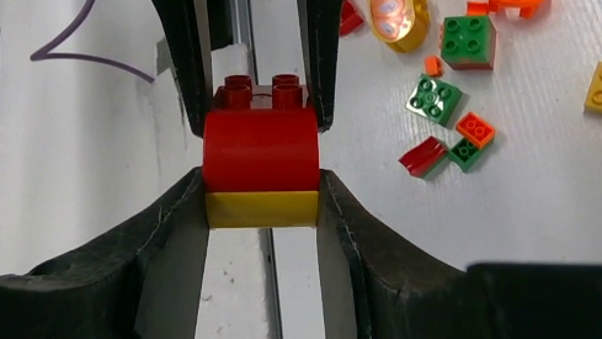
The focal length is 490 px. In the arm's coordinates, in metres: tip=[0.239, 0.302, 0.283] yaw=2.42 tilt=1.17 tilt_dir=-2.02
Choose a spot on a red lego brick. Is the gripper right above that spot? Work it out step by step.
Red lego brick: at (261, 128)
Where the gripper would land: (263, 179)
Offset right in the image ≈ 0.009 m
Offset up in the image ≈ 0.012 m
Image right, in the arm's axes = (cos(yaw), sin(yaw)) = (cos(2.42), sin(2.42)) = (-0.751, 0.661)
Image up, in the arm's axes = (-sin(yaw), cos(yaw)) = (-0.661, -0.751)
Move = offset right × image right + offset up × image up = 0.009 × (-0.751, 0.661) + 0.012 × (-0.661, -0.751) = (-0.015, -0.003) m
Goal = tip + move = (0.239, 0.302) + (-0.015, -0.003) = (0.224, 0.299) m
Distance to move = √((-0.015)² + (-0.003)²) = 0.015 m
Lined up (within 0.02 m)? 0.015 < 0.02, so yes
